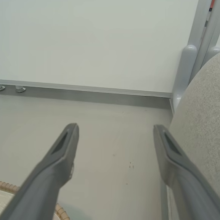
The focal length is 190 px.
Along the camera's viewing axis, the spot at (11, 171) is 44.6 cm out.
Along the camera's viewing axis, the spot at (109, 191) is 40.8 cm out.
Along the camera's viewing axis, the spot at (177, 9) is 45.3 cm out.
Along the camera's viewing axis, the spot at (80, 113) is 62.0 cm out.
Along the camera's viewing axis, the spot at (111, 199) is 39.6 cm out.
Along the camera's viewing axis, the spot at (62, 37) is 52.7 cm out.
